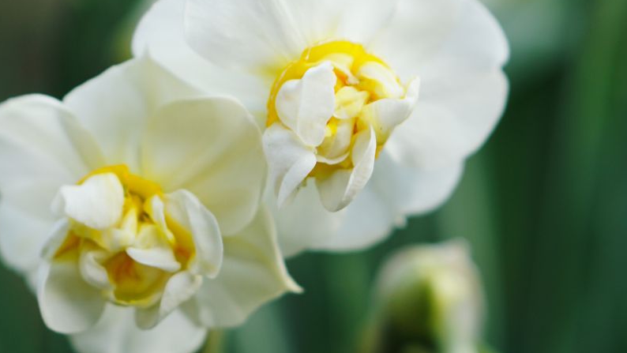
The estimated width of the yellow center at (x=127, y=236) is 16 millimetres.
The estimated width of the yellow ruffled center at (x=347, y=96) is 15 millimetres.
Going straight from the white daffodil at (x=339, y=59) to the yellow ruffled center at (x=347, y=96) covers 9 millimetres.
